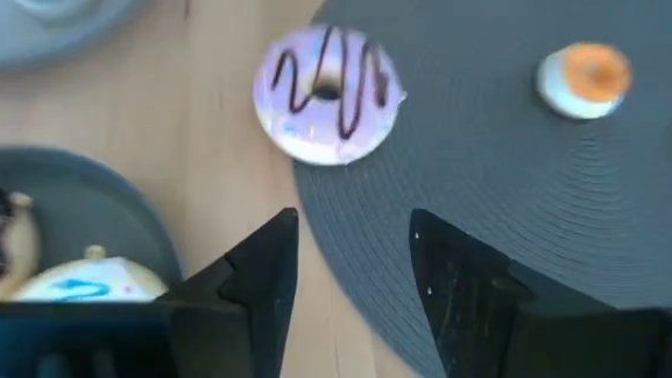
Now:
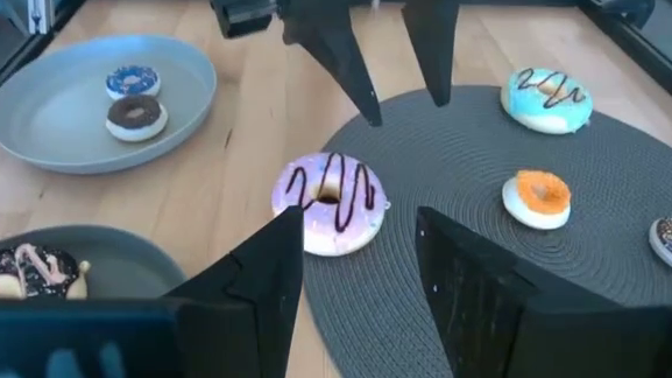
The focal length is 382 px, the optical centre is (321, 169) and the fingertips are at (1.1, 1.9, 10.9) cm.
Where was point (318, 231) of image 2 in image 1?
[317, 139]
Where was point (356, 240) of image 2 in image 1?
[364, 147]
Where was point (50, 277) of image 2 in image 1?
out of view
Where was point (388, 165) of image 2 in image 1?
[399, 38]
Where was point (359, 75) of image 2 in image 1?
out of view
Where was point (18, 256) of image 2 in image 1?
out of view
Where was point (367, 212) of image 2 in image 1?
[378, 111]
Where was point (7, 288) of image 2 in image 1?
out of view
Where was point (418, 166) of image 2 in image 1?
[438, 38]
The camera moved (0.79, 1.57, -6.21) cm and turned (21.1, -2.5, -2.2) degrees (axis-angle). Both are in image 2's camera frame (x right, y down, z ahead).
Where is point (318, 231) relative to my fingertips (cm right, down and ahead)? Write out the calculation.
In image 1: (317, 139)
Lens distortion: small
With the camera's turn undone = (317, 139) rotated by (-21.1, 2.5, 2.2) degrees = (332, 283)
Parallax in y = 283 - 231 = 52 px
Pixels from centre = 283 - 169 = 114 px
Depth = (focal length * move down - pixels from centre * move ahead) / parallax = (382 * 1.57 - 114 * (-6.21)) / 52 = (599.74 - (-707.94)) / 52 = 1307.68 / 52 = 25.1 cm
Right of the camera = (x - centre x) * depth / focal length = (318 - 321) * 25.1 / 382 = -0.2 cm
Down from the camera = (y - centre y) * depth / focal length = (231 - 169) * 25.1 / 382 = 4.1 cm
From the fingertips = (right, down, depth) - fingertips = (-0.2, 4.1, 25.1) - (1.1, 1.9, 10.9) = (-1.3, 2.2, 14.2) cm
Between the fingers? no
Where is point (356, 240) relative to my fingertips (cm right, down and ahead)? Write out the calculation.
In image 1: (364, 147)
Lens distortion: small
With the camera's turn undone = (364, 147) rotated by (-21.1, 2.5, 2.2) degrees = (382, 294)
Parallax in y = 294 - 240 = 54 px
Pixels from centre = 294 - 169 = 125 px
Depth = (focal length * move down - pixels from centre * move ahead) / parallax = (382 * 1.57 - 125 * (-6.21)) / 54 = (599.74 - (-776.25)) / 54 = 1375.99 / 54 = 25.5 cm
Right of the camera = (x - centre x) * depth / focal length = (356 - 321) * 25.5 / 382 = 2.3 cm
Down from the camera = (y - centre y) * depth / focal length = (240 - 169) * 25.5 / 382 = 4.7 cm
From the fingertips = (right, down, depth) - fingertips = (2.3, 4.7, 25.5) - (1.1, 1.9, 10.9) = (1.2, 2.8, 14.6) cm
Between the fingers? no
